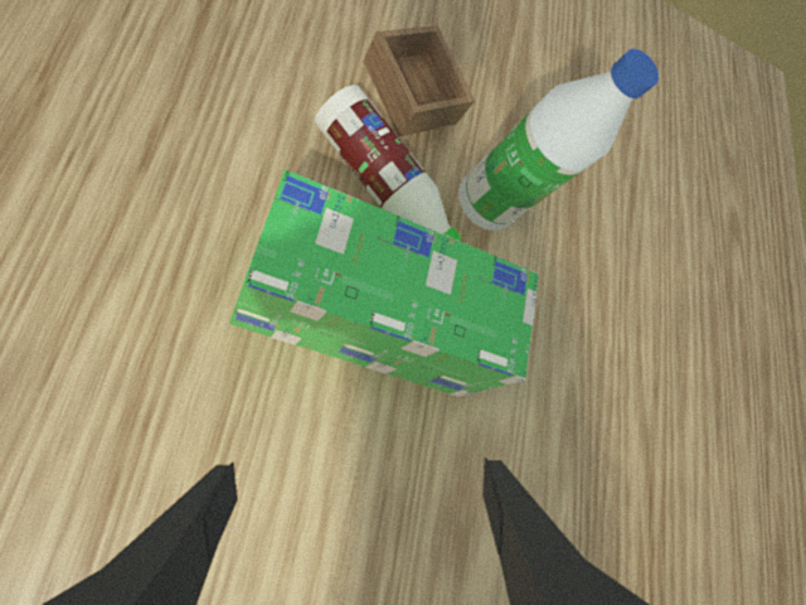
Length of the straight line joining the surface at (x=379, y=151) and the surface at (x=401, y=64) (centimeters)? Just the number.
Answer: 14.6
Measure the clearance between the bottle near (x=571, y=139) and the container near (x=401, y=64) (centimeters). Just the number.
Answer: 5.5
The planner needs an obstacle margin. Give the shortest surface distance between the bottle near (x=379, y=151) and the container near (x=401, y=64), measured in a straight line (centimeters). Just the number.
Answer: 2.7
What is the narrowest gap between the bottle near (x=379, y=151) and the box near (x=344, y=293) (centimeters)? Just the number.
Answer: 2.3
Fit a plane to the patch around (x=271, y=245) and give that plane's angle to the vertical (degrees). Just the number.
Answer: 90
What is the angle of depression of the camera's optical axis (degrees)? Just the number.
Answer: 62
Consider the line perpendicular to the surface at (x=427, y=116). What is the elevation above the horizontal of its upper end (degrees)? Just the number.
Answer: 1
